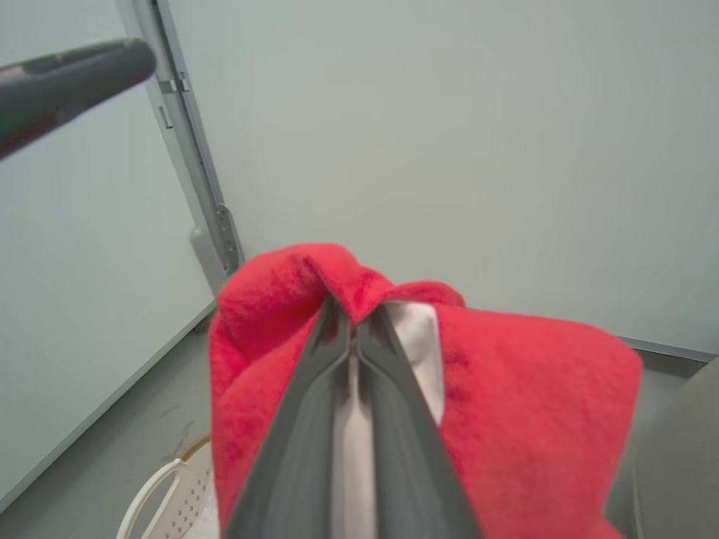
So how far away from us is the point at <666, 67> in this picture? Roughly is fine. Say it as you would aloud.
Forty-two centimetres.
How far does the camera sit from the point at <548, 242>? Roughly is fine. Say it as you would aloud.
Fifty-nine centimetres.
Please give distance of the point at <67, 361> from the point at <666, 67>. Roughly is fine. Say it as you would aloud.
Eighty-seven centimetres.
Could you estimate how far the point at <98, 189> is from the camera? Roughly is fine. Say it as you would aloud.
Fifty-one centimetres.
How far do you reckon the point at <98, 189> is from the point at <394, 149>? Roughly is fine. Say it as you would aloud.
Forty-five centimetres.
What's the depth to the point at <67, 361>? Roughly is fine. Say it as you would aloud.
Fifty-one centimetres.
What's the distance from my viewpoint to the point at <82, 489>? Roughly is fine. Say it as you would aloud.
Fifty-four centimetres.
